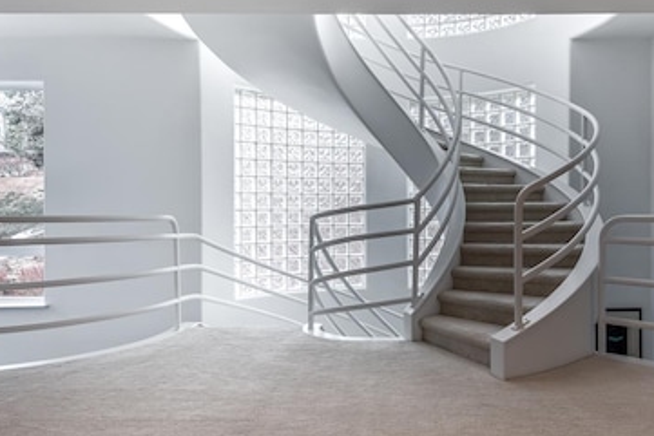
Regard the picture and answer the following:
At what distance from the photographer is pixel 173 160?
6.48 m

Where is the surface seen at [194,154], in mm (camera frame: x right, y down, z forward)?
(-1385, -686, 6492)

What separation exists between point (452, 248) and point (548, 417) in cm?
214

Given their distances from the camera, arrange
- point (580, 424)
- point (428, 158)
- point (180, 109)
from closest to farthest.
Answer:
point (580, 424), point (428, 158), point (180, 109)

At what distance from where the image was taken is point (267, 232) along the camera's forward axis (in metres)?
7.44

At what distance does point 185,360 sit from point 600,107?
4.74 meters

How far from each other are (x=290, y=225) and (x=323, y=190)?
660 millimetres

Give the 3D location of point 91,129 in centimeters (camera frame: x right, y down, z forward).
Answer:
(-243, -94, 651)

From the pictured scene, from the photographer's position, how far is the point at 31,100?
684cm

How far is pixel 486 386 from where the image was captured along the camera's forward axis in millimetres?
3151

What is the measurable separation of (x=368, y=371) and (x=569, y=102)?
150 inches

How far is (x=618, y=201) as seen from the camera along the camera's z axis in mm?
5789

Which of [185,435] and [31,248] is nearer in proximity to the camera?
[185,435]

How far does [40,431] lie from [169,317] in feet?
11.6

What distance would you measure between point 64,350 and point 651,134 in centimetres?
658

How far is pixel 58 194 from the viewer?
6.58 meters

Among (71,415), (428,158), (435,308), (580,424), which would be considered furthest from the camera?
(428,158)

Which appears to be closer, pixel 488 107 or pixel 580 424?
pixel 580 424

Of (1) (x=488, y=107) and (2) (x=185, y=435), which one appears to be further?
(1) (x=488, y=107)

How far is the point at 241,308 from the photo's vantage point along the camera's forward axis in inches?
257

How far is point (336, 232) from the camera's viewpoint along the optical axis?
799 centimetres

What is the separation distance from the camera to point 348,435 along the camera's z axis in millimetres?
2549

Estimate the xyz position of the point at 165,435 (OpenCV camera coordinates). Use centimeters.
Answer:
(-70, 96, 270)
